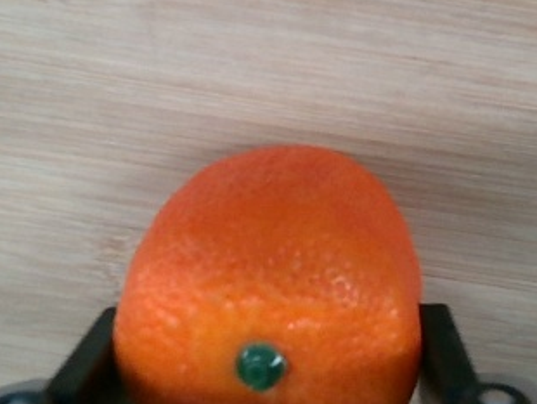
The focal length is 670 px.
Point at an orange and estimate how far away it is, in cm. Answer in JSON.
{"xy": [267, 314], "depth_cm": 12.2}
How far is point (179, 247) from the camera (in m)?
0.13
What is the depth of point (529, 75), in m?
0.17
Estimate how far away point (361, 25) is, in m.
0.17
